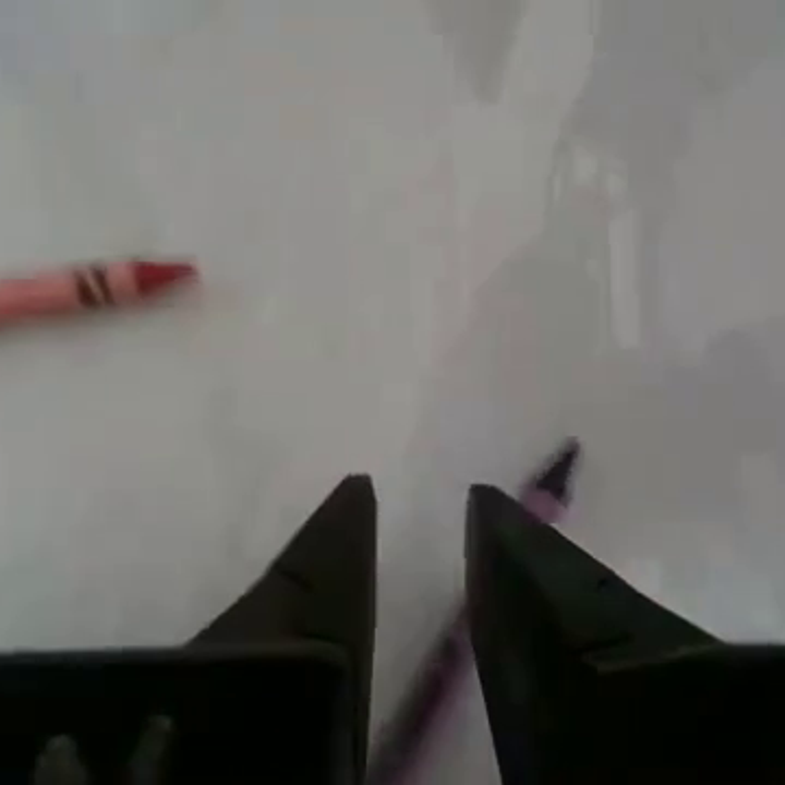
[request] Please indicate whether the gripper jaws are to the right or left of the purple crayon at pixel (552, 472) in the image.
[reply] left
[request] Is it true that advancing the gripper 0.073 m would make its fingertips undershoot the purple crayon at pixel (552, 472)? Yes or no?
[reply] no
